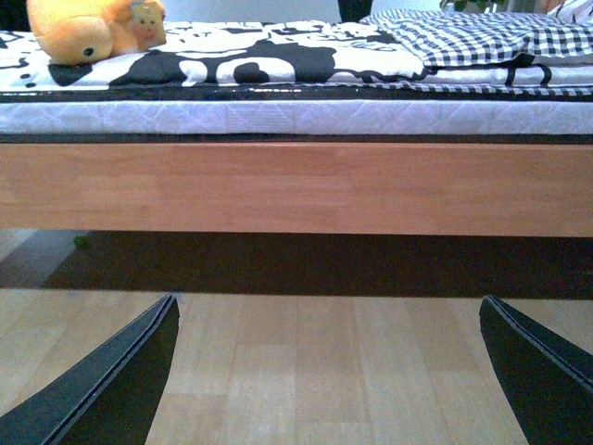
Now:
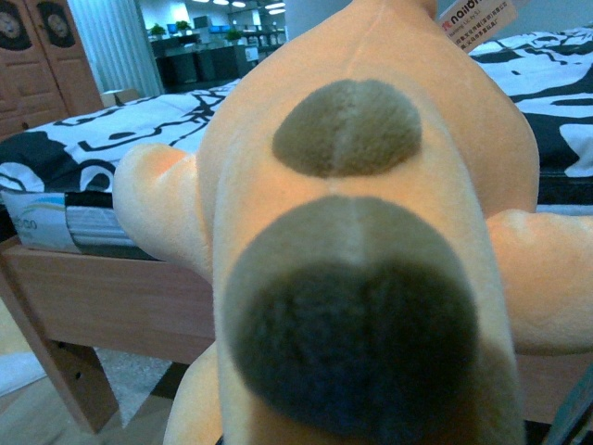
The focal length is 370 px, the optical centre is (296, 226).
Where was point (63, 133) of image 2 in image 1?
out of view
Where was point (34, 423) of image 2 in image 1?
out of view
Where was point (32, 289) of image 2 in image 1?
out of view
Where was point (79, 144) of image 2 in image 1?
out of view
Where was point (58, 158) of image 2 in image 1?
out of view
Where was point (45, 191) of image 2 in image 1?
out of view
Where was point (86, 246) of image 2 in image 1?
out of view
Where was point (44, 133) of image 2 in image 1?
out of view
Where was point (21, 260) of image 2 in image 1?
out of view
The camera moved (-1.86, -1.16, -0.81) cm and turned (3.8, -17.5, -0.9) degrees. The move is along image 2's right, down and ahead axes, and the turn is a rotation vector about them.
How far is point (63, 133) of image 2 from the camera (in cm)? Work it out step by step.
Match in image 1: out of view, so can't triangulate
Depth by eye ≈ 51.6 cm
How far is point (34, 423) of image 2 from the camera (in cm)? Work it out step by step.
Match in image 1: out of view, so can't triangulate
Depth by eye ≈ 76.8 cm
